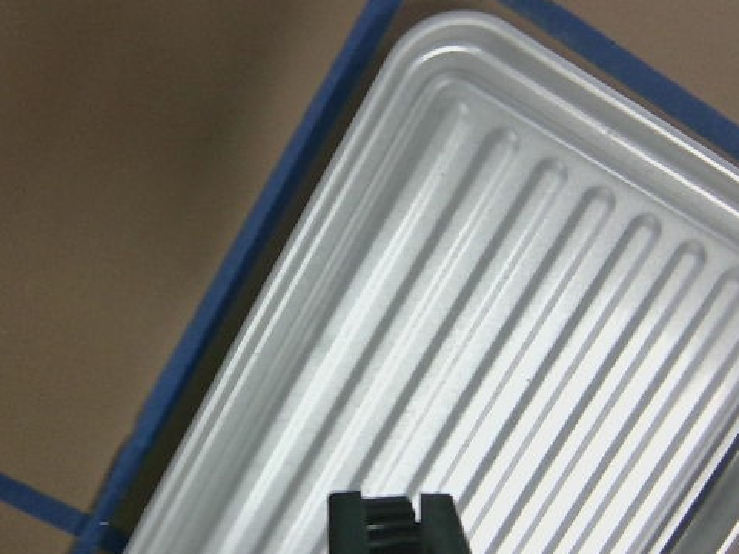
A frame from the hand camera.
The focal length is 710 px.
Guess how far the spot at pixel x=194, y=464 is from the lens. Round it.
About 0.25 meters
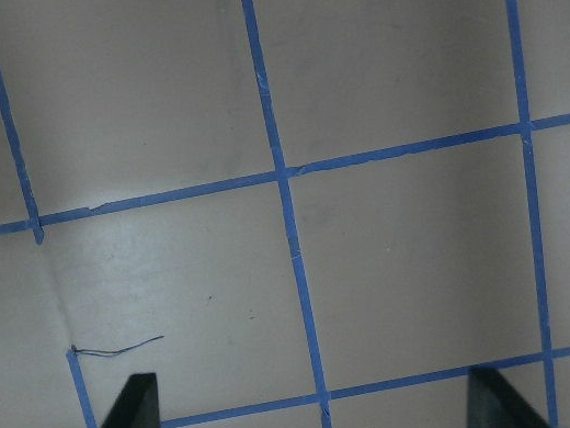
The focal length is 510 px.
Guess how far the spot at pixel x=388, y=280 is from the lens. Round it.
About 0.52 meters
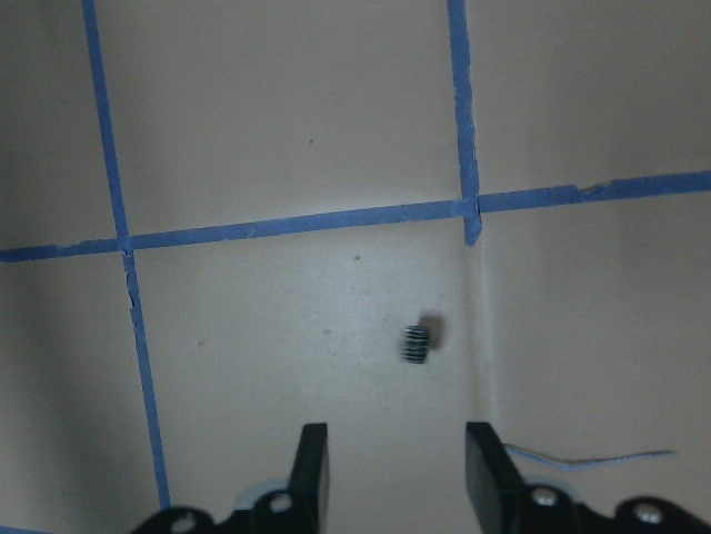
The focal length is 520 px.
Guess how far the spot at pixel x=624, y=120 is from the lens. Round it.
About 0.26 meters
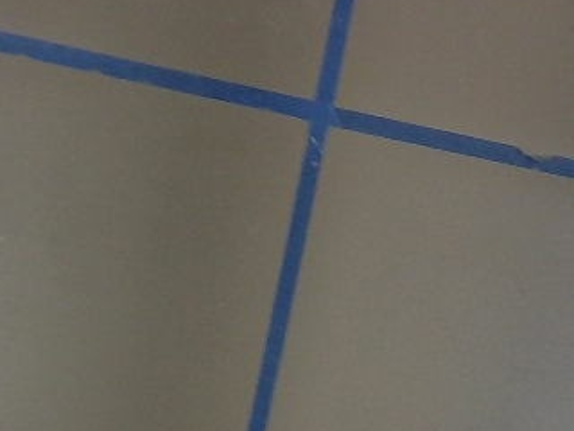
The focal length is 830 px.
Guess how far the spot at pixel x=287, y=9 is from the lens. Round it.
About 0.43 meters
